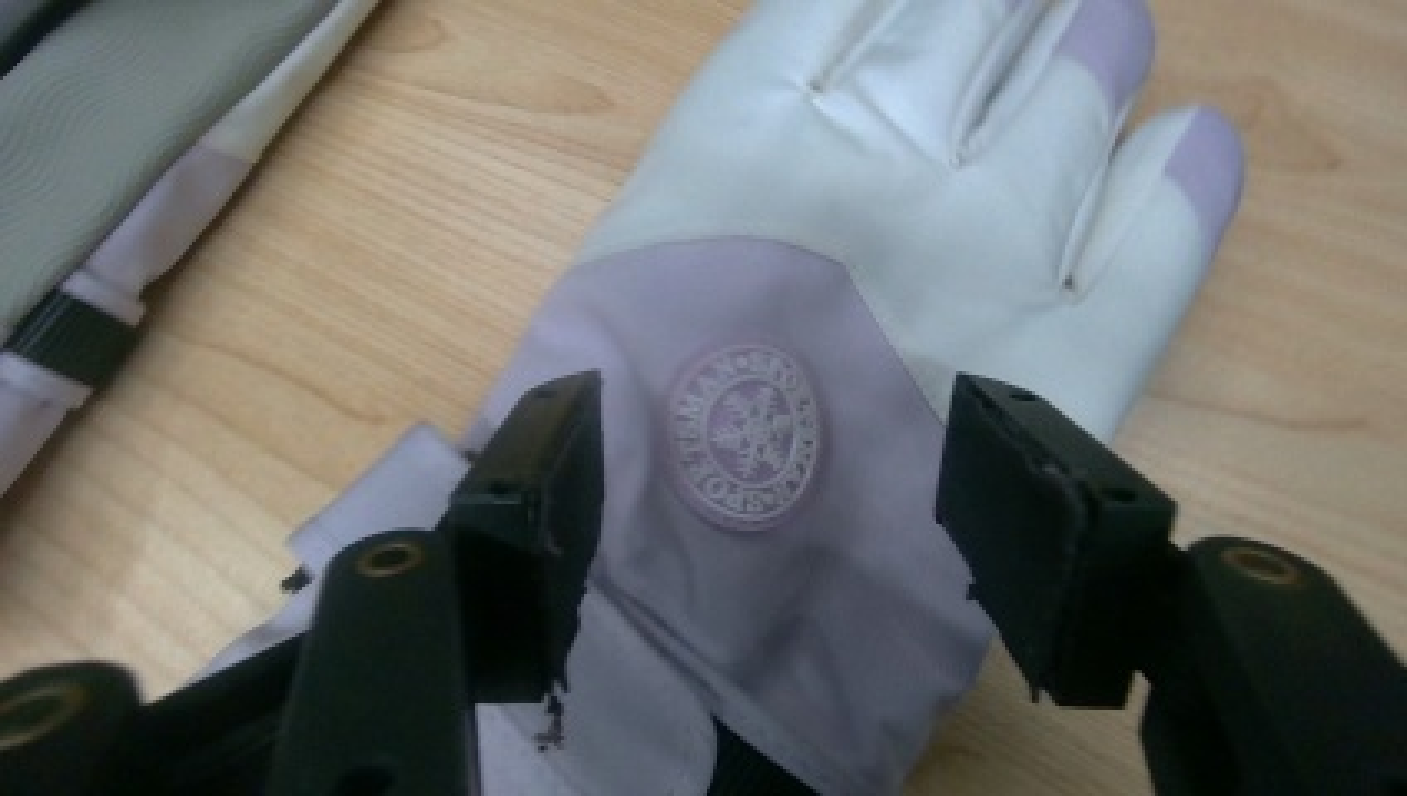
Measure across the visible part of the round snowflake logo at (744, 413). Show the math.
Real size ≈ 2.8 cm
Edges: (744, 346), (744, 529)
Size in the image = 529 - 346 = 183 px
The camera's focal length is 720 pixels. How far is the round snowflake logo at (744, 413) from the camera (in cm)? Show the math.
Depth = focal length * real size / size in the image = 720 * 2.8 / 183 = 11.0 cm
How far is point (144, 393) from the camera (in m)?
0.16
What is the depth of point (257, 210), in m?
0.17
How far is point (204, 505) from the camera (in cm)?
15.3
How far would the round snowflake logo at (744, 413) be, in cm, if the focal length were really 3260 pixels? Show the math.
Depth = focal length * real size / size in the image = 3260 * 2.8 / 183 = 49.9 cm
